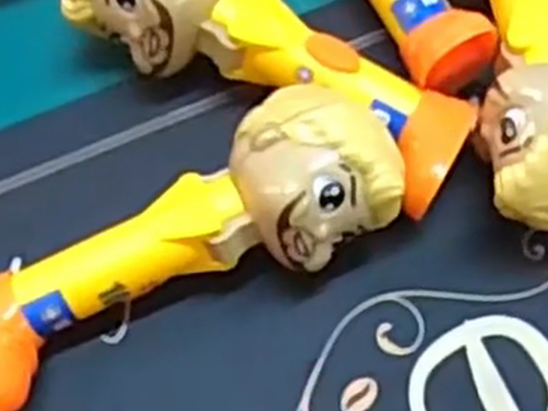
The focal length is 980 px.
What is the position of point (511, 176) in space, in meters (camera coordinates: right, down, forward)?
(0.061, -0.007, 0.254)

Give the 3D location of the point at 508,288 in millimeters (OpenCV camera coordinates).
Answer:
(67, 24, 278)

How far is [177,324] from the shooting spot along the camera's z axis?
277 mm

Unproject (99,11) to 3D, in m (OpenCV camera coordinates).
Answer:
(-0.049, -0.055, 0.284)

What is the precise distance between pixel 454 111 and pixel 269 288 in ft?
0.235

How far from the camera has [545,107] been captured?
25.4 cm

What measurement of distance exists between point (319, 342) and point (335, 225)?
0.038m

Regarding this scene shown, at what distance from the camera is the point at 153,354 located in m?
0.274

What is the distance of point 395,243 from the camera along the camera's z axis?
11.15 inches

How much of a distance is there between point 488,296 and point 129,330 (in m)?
0.102

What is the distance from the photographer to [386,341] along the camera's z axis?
0.898 feet

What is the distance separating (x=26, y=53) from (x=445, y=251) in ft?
0.470

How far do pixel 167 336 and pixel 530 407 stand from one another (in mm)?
103

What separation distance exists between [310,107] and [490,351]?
0.085 metres

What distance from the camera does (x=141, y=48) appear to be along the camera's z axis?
0.285 m

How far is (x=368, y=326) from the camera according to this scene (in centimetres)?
27.5

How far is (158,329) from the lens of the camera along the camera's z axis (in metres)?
0.277

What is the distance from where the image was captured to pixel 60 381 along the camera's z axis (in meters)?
0.269
